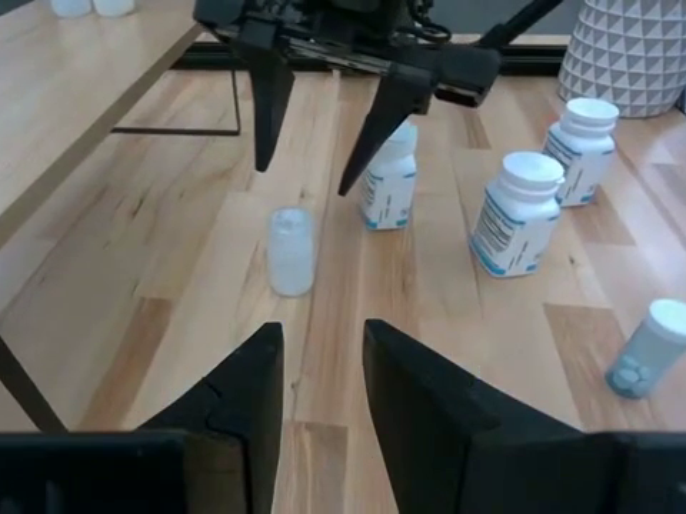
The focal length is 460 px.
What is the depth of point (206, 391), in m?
0.071
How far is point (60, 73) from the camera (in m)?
0.305
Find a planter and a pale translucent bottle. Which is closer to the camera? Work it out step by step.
Planter: at (638, 43), depth ≈ 48.9 cm
Pale translucent bottle: at (292, 247), depth ≈ 30.9 cm
Compare the depths: 30.9 < 48.9
Answer: pale translucent bottle
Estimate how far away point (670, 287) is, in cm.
33.8
